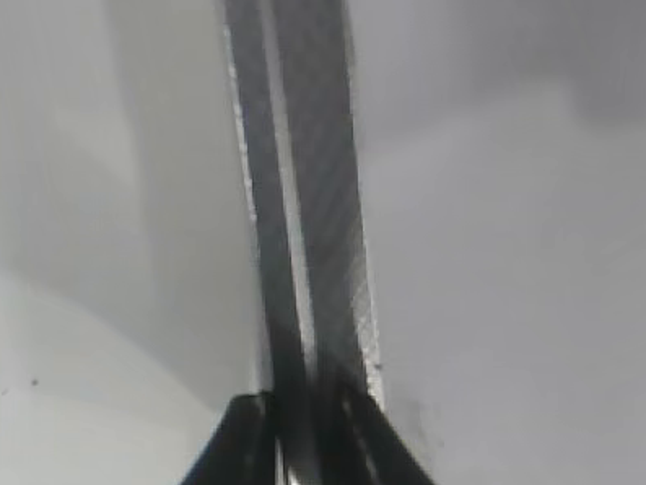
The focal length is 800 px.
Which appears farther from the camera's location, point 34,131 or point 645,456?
point 645,456

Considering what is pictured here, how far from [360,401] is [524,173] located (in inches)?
1.88

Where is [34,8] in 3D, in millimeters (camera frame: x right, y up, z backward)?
(-42, 34, -117)

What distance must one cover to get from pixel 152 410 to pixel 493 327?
2.39 inches

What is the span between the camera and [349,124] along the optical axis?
12.7 centimetres

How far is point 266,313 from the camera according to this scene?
0.131 metres

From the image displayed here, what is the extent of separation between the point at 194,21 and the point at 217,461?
0.066m

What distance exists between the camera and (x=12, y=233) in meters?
0.125

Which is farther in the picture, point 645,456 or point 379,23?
point 645,456

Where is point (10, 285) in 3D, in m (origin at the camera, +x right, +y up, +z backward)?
(-0.050, -0.007, -0.128)

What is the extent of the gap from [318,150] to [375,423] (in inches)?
1.70

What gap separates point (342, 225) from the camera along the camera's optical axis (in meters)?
0.127

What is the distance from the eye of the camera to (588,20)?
12.7cm

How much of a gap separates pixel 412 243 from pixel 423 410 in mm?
31

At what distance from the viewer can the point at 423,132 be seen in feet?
0.422

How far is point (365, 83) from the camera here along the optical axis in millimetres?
125

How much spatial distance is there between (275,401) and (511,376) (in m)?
0.045

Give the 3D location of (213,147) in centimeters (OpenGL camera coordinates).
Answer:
(-1.7, 1.5, -12.6)

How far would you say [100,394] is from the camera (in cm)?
13.5

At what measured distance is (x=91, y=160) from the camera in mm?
124
